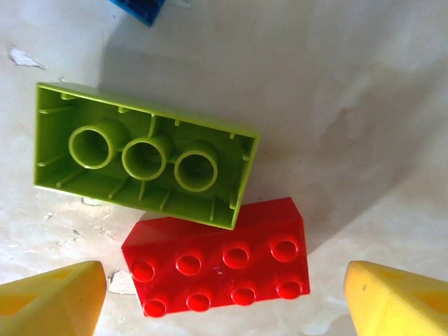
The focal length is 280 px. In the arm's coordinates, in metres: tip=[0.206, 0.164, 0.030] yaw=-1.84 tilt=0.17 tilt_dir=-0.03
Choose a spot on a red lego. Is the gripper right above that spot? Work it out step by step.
Red lego: pixel (218, 260)
Spot straight below the gripper: (226, 269)
Offset right in the picture ~ -0.003 m
Offset up in the picture ~ 0.003 m
Picture right, in the arm's axes = (cos(yaw), sin(yaw)) = (cos(-1.84), sin(-1.84)) = (-0.266, -0.964)
Picture up, in the arm's axes = (-sin(yaw), cos(yaw)) = (0.964, -0.266)
Move = offset right * picture right + offset up * picture up = -0.003 * (-0.266, -0.964) + 0.003 * (0.964, -0.266) = (0.004, 0.002) m
New position = tip + move = (0.206, 0.164) + (0.004, 0.002) = (0.210, 0.166) m
Distance to move = sqrt(0.004**2 + 0.002**2) = 0.004 m
Lined up (within 0.02 m)? 0.004 < 0.02, so yes
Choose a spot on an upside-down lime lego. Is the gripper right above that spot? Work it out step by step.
Upside-down lime lego: pixel (143, 155)
Spot straight below the gripper: (226, 269)
Offset right in the picture ~ -0.029 m
Offset up in the picture ~ 0.039 m
Picture right, in the arm's axes = (cos(yaw), sin(yaw)) = (cos(-1.84), sin(-1.84)) = (-0.266, -0.964)
Picture up, in the arm's axes = (-sin(yaw), cos(yaw)) = (0.964, -0.266)
Move = offset right * picture right + offset up * picture up = -0.029 * (-0.266, -0.964) + 0.039 * (0.964, -0.266) = (0.045, 0.018) m
New position = tip + move = (0.206, 0.164) + (0.045, 0.018) = (0.251, 0.182) m
Distance to move = sqrt(0.045**2 + 0.018**2) = 0.048 m
Lined up (within 0.02 m)? 0.048 >= 0.02, so no
